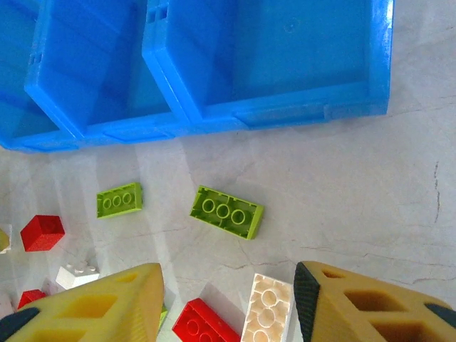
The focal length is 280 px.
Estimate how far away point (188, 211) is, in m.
0.297
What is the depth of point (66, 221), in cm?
38.2
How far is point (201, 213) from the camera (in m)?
0.275
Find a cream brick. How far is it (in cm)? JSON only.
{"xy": [268, 308], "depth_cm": 22.5}
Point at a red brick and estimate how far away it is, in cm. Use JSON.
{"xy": [207, 324], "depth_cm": 24.4}
